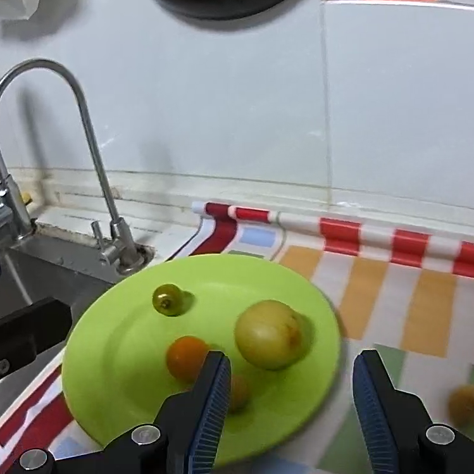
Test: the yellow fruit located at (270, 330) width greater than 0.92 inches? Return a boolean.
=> true
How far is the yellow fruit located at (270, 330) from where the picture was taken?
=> 10.1 inches
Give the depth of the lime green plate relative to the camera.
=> 10.6 inches
